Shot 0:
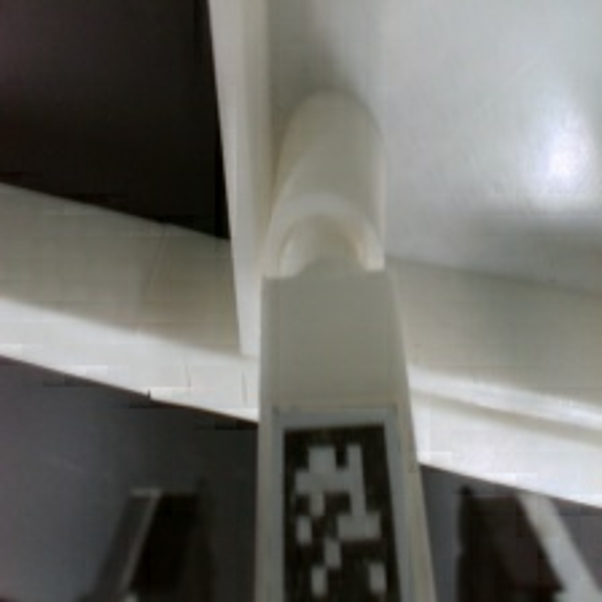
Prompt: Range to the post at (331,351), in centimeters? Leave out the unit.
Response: 8.0

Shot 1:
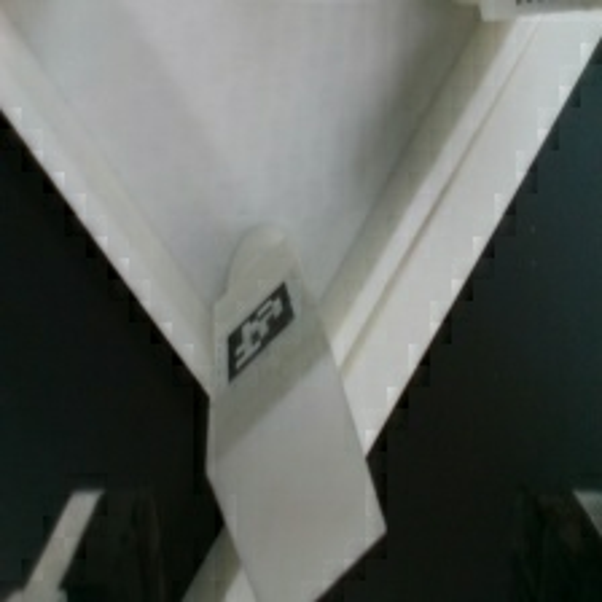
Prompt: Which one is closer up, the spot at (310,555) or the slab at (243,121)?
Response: spot at (310,555)

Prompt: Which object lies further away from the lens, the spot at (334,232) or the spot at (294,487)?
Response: spot at (334,232)

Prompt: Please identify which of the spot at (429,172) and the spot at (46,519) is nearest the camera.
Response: spot at (429,172)

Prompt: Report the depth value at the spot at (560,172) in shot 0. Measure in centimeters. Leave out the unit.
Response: 12.6

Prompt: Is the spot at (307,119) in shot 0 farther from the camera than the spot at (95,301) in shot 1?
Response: no

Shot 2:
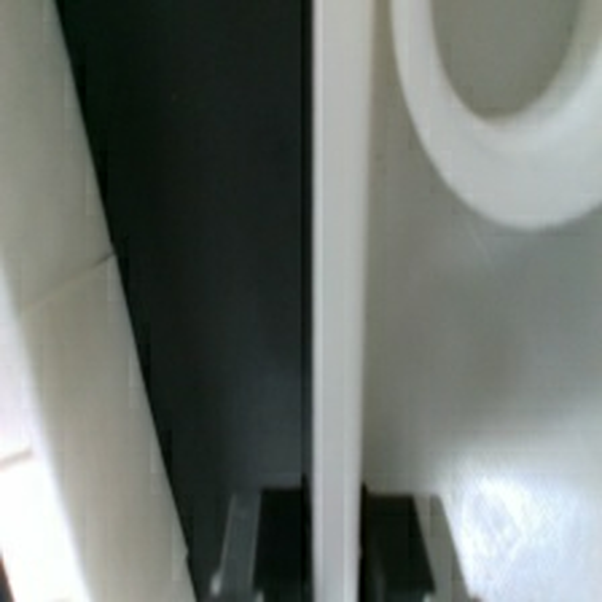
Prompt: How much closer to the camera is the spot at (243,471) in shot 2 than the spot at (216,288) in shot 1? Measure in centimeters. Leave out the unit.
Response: 6.3

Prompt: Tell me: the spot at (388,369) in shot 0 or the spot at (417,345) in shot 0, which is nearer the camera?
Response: spot at (388,369) in shot 0

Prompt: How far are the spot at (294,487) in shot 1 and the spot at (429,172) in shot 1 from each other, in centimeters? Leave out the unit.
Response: 9.1

